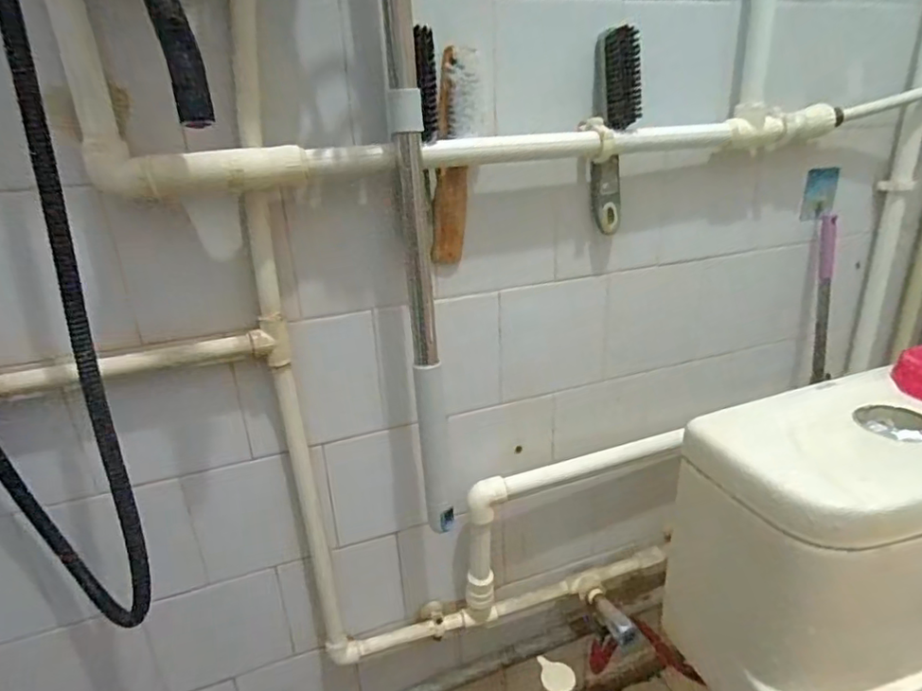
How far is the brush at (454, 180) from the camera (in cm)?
57.7
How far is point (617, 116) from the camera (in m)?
0.606
